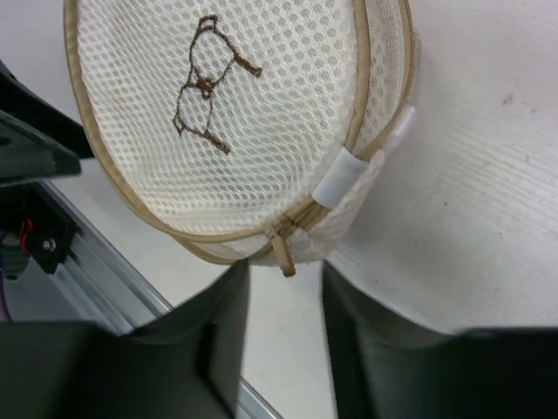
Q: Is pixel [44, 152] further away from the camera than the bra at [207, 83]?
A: Yes
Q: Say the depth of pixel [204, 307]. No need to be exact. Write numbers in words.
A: Nine centimetres
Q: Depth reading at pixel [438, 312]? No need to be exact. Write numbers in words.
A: Twenty-one centimetres
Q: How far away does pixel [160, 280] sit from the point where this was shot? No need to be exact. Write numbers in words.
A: Thirty-two centimetres
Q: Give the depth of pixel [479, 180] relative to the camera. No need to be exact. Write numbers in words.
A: Twenty centimetres
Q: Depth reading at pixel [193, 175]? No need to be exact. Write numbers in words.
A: Seventeen centimetres
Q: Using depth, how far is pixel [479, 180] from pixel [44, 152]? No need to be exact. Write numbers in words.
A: Twenty-five centimetres
